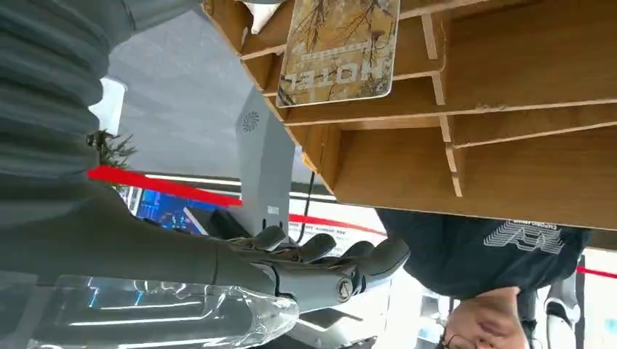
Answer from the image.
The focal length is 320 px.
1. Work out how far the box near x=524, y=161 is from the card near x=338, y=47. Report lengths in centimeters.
Close to 13.8 cm.
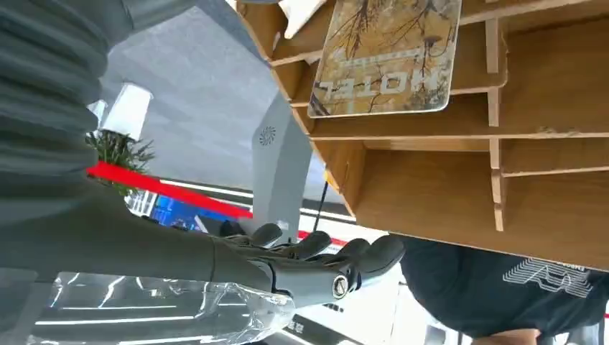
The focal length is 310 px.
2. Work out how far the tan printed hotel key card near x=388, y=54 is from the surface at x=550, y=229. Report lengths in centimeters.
Close to 13.5 cm.
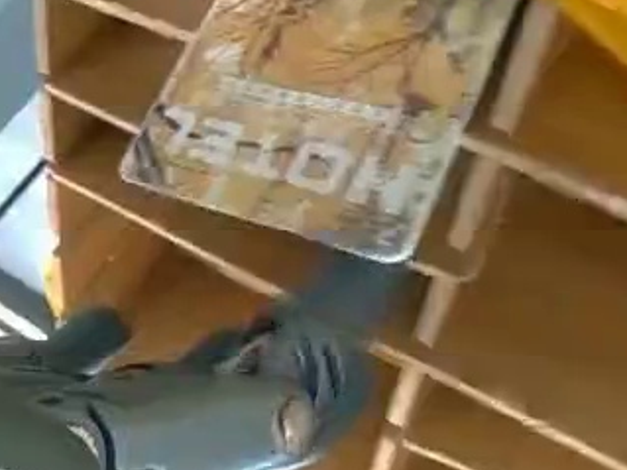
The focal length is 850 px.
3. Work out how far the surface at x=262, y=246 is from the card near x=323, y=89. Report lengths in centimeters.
Close to 5.1 cm.
